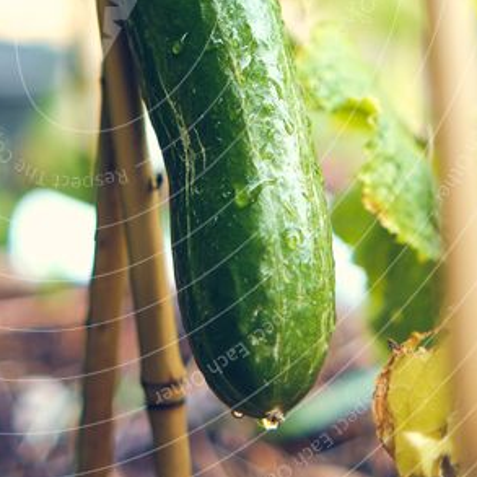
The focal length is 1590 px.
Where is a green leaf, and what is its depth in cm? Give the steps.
Location: (383, 145)
Edges: (316, 30), (437, 258)
Span in pixels = √((437 − 316)² + (258 − 30)²) = 258 px
Physical span ≈ 8.7 cm
Depth = focal length × physical span ÷ span in pixels = 1590 × 8.7 ÷ 258 = 53.6 cm
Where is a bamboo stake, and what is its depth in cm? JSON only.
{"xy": [95, 427], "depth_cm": 46.9}
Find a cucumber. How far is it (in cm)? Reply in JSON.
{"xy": [225, 131], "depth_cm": 43.7}
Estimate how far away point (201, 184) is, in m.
0.439
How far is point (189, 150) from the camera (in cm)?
44.5
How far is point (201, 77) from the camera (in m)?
0.438
